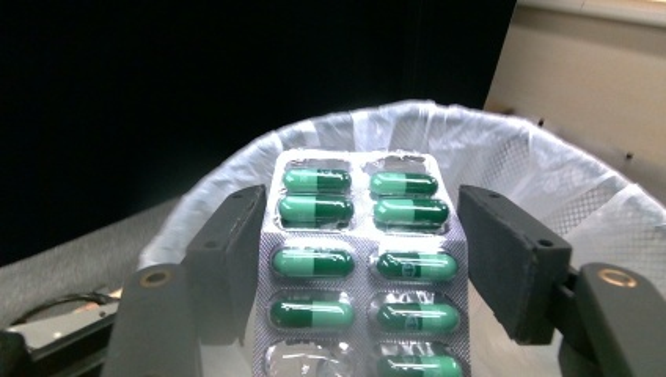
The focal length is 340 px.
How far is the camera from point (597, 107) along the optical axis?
1227mm

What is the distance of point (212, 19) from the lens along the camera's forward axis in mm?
906

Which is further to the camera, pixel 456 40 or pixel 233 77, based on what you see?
pixel 456 40

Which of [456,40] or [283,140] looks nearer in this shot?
[283,140]

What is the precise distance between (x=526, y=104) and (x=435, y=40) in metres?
0.494

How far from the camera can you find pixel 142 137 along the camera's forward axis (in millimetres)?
1000

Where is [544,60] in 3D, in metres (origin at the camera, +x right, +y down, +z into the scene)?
(0.792, -0.478, 1.268)

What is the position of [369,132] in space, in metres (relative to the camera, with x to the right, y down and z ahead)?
(0.026, -0.039, 0.240)

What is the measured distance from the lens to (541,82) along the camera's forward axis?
1.313 metres

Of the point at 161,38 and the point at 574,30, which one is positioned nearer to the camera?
the point at 161,38

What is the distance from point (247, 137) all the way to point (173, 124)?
239 millimetres

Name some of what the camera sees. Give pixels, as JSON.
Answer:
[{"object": "pill pack", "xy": [362, 259]}]

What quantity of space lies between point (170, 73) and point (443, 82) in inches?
39.22

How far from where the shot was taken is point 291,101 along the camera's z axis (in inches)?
46.03

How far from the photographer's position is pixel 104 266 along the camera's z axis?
1.103 meters

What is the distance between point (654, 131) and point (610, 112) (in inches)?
5.46

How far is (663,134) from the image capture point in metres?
1.134

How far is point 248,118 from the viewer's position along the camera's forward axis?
1.133 metres
